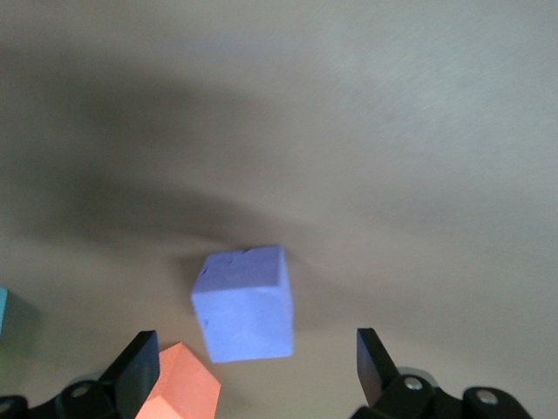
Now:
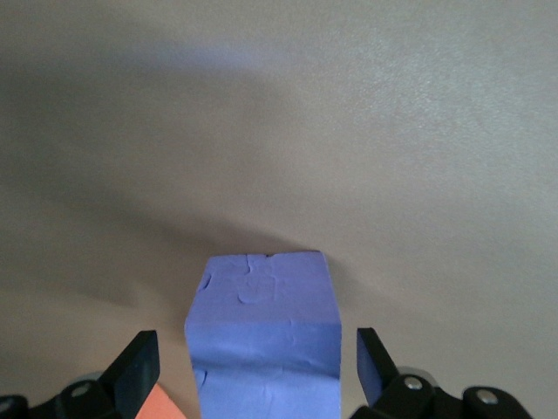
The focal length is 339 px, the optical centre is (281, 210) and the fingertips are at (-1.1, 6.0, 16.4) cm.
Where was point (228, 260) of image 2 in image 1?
[219, 255]
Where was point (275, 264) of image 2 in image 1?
[249, 256]
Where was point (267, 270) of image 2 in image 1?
[243, 260]
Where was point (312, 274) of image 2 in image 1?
[271, 260]
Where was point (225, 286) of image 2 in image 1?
[216, 271]
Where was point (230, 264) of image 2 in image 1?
[221, 257]
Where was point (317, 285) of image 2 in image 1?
[272, 266]
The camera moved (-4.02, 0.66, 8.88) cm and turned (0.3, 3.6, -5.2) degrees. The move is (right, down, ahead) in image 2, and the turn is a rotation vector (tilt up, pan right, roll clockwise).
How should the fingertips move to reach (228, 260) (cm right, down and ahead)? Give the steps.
Same point in image 1: (219, 255)
Lens distortion: small
Without the rotation = (219, 255) rotated by (-0.3, -3.6, 5.2) degrees = (193, 251)
Parallax in x = 193 - 228 = -35 px
Pixels from centre = 193 - 281 = -88 px
Depth = (focal length * move right - pixels from centre * move ahead) / parallax = (339 * (-4.02) - (-88) * 8.88) / (-35) = (-1362.78 - (-781.44)) / (-35) = -581.34 / (-35) = 16.6 cm
Right of the camera = (x - centre x) * depth / focal length = (228 - 281) * 16.6 / 339 = -2.6 cm
Down from the camera = (y - centre y) * depth / focal length = (260 - 210) * 16.6 / 339 = 2.4 cm
From the fingertips = (right, down, depth) - fingertips = (-2.6, 2.4, 16.6) - (-1.1, 6.0, 16.4) = (-1.5, -3.6, 0.2) cm
Between the fingers? no
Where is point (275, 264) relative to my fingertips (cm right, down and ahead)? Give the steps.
Same point in image 1: (249, 256)
Lens distortion: small
Without the rotation = (249, 256) rotated by (-0.3, -3.6, 5.2) degrees = (223, 254)
Parallax in x = 223 - 275 = -52 px
Pixels from centre = 223 - 281 = -58 px
Depth = (focal length * move right - pixels from centre * move ahead) / parallax = (339 * (-4.02) - (-58) * 8.88) / (-52) = (-1362.78 - (-515.04)) / (-52) = -847.74 / (-52) = 16.3 cm
Right of the camera = (x - centre x) * depth / focal length = (275 - 281) * 16.3 / 339 = -0.3 cm
Down from the camera = (y - centre y) * depth / focal length = (264 - 210) * 16.3 / 339 = 2.6 cm
From the fingertips = (right, down, depth) - fingertips = (-0.3, 2.6, 16.3) - (-1.1, 6.0, 16.4) = (0.8, -3.4, -0.1) cm
Between the fingers? no
